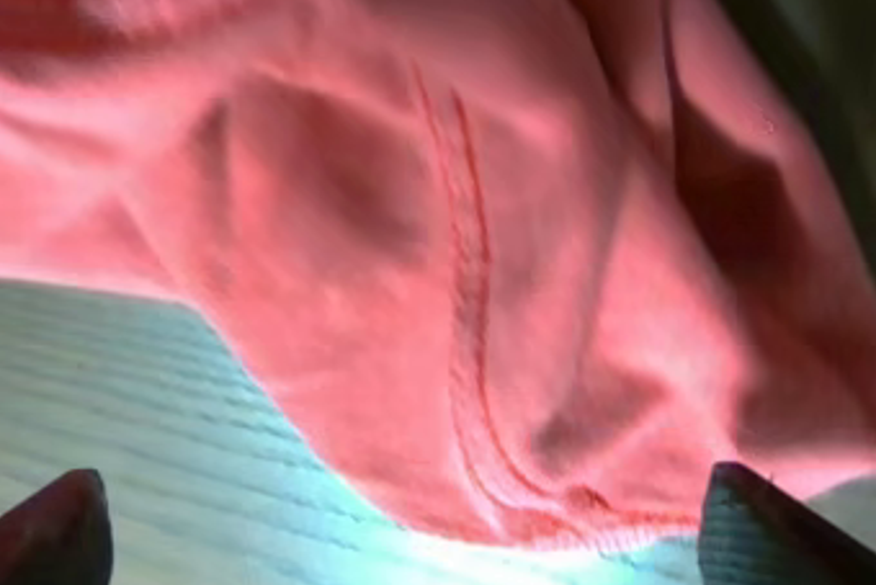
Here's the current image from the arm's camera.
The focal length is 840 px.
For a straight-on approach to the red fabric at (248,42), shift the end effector 1.8 cm to the left and 5.0 cm up.
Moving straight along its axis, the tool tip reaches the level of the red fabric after 2.9 cm.
